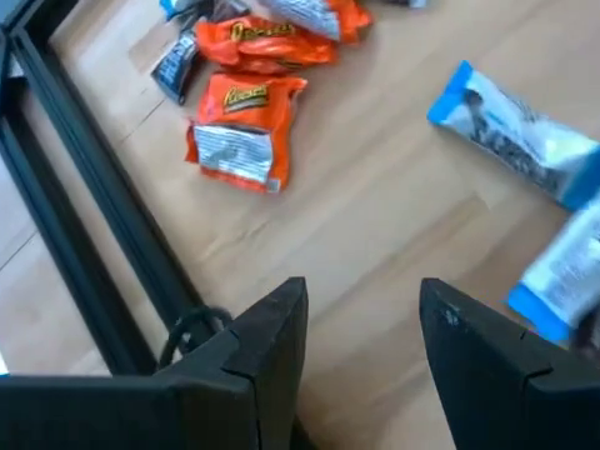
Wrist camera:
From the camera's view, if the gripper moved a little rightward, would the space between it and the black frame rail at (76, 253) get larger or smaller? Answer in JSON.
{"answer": "larger"}

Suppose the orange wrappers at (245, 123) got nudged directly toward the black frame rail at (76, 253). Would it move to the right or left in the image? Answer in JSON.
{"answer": "left"}

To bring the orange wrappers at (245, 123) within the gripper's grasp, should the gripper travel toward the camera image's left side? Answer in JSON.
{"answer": "yes"}

